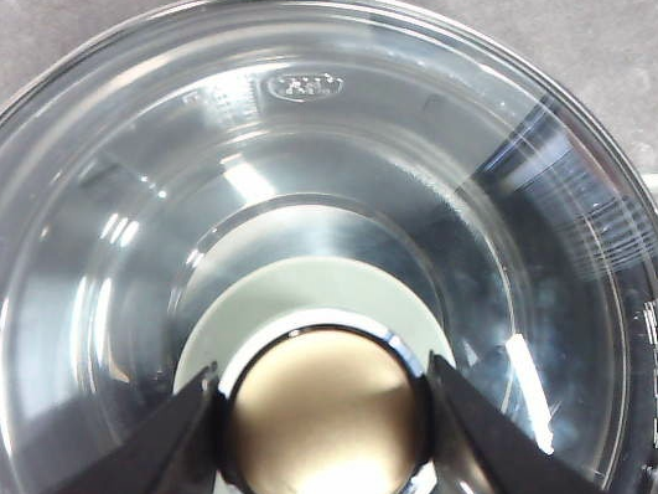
How far from the camera would you say the lid knob seen at 322,430 is (inches)? A rough figure will do.
4 inches.
If I'm looking through this camera, how far away is pixel 604,250 (inches)? A rough figure will do.
7 inches.
At what distance from the camera does pixel 41,387 appear (inches)? A rough figure will do.
7 inches.
At what distance from the camera does pixel 443,31 appear (inches)? A rough figure will do.
7 inches.
Checking: how far is pixel 98,212 from my camera right now (inches)? A rough figure will do.
7 inches.
depth from camera for pixel 346,427
Give it in inches. A rough figure will do.
4 inches.
